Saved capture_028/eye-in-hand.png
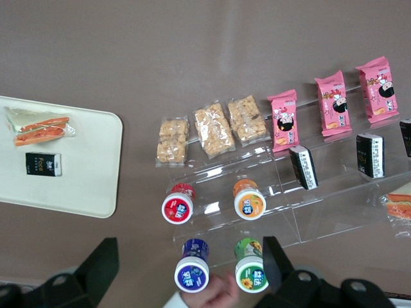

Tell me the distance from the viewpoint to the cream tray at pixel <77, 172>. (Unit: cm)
61.1 centimeters.

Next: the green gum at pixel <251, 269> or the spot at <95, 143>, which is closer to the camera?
The green gum at pixel <251, 269>.

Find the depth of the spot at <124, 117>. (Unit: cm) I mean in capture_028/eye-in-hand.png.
58.6 centimeters.

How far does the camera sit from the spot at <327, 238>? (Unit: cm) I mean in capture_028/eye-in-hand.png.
61.3 centimeters.

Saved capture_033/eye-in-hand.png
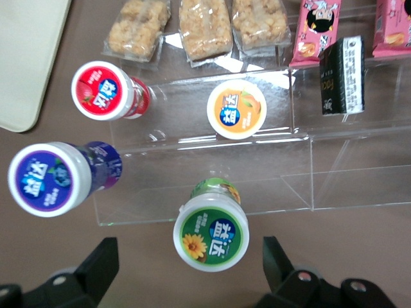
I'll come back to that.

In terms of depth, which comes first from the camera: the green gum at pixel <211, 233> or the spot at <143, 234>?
The green gum at pixel <211, 233>.

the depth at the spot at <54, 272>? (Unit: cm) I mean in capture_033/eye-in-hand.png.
44.3 centimeters.

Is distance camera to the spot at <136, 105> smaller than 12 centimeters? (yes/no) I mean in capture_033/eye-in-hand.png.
No.

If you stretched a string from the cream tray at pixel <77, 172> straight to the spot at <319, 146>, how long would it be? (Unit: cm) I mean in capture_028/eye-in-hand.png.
58.7 centimeters.

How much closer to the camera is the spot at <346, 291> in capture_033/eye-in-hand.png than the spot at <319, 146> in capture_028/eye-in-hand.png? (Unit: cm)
48.0 centimeters.

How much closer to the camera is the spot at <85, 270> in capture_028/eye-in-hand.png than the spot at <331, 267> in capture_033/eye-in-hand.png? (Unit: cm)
30.5 centimeters.

